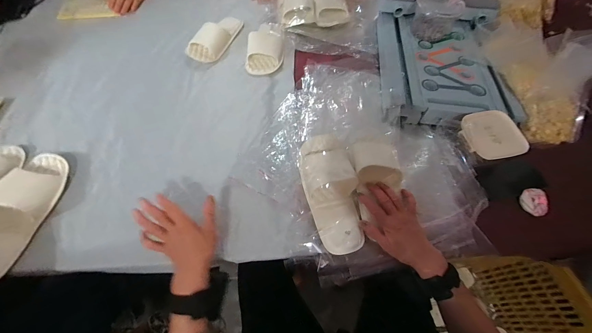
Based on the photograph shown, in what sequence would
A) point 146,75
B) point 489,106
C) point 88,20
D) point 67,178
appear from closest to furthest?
point 67,178
point 489,106
point 146,75
point 88,20

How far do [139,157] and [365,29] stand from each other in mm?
811

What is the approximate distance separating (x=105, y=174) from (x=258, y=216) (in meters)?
0.348

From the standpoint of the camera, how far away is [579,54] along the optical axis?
531 millimetres

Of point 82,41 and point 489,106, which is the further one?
point 82,41

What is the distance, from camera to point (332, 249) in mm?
454

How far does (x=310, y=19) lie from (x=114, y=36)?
0.636 metres

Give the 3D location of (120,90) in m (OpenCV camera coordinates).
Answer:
(-0.472, -0.206, 0.685)

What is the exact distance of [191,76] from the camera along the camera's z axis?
28.73 inches

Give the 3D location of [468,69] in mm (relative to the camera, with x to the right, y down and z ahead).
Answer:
(446, -252, 659)

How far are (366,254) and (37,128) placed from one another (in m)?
0.803

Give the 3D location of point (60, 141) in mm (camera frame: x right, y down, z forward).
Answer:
(-539, -58, 583)

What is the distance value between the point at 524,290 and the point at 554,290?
10.8 centimetres

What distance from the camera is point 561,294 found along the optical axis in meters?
0.778

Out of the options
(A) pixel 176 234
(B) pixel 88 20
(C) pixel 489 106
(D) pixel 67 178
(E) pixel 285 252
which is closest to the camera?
(A) pixel 176 234

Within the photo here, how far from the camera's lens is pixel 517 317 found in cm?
95.4

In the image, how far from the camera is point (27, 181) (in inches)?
19.63

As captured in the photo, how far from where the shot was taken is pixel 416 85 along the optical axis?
2.043 ft

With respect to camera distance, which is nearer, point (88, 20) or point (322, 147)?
point (322, 147)

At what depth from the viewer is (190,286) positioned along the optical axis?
0.373 m

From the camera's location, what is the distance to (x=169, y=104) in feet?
2.222

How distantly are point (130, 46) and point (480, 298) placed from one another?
5.438 feet

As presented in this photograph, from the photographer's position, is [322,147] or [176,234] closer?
[176,234]
